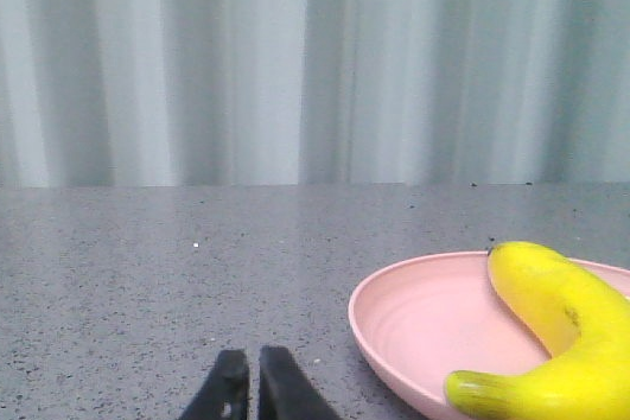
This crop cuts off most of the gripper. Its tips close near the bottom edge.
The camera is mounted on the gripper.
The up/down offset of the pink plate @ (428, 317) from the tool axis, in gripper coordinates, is 90 millimeters down.
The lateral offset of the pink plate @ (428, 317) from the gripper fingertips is 111 millimeters to the right.
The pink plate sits 355 millimeters from the camera.
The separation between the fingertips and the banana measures 157 millimeters.
